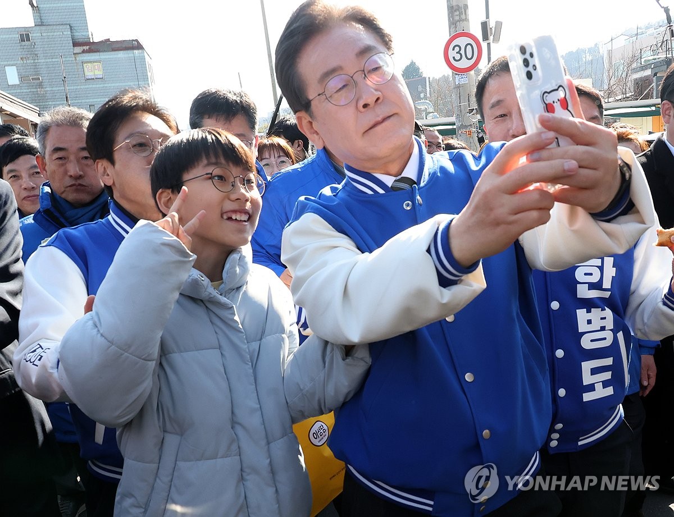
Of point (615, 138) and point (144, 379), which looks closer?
point (615, 138)

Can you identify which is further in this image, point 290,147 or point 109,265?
point 290,147

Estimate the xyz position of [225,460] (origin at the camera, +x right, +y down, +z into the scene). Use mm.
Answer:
(-325, 589, 1752)

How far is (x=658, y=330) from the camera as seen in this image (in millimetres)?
1987

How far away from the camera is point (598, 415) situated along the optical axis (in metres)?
2.04

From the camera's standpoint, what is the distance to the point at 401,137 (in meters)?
1.49

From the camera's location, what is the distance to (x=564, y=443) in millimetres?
2064

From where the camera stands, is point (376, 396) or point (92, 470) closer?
point (376, 396)

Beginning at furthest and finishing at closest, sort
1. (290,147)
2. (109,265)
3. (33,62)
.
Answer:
(33,62) > (290,147) > (109,265)

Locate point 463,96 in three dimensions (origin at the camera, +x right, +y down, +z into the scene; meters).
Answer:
(2.10, -2.68, 9.96)

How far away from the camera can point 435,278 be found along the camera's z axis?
1106mm

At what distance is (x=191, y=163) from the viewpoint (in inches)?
78.7

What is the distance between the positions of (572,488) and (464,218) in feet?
4.56

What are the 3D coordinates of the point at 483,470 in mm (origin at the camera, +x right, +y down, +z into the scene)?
(355, 513, 1452)

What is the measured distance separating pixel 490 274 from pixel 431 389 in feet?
1.03

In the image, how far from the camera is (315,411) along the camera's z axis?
5.98 feet

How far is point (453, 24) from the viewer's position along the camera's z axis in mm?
9391

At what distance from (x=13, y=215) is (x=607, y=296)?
2.31 metres

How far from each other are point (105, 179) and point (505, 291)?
1.76 m

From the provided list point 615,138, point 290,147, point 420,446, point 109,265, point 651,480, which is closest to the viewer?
point 615,138

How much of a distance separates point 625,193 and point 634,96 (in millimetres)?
33216

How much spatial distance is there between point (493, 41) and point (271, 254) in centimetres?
985

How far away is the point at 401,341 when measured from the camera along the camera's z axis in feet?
4.84
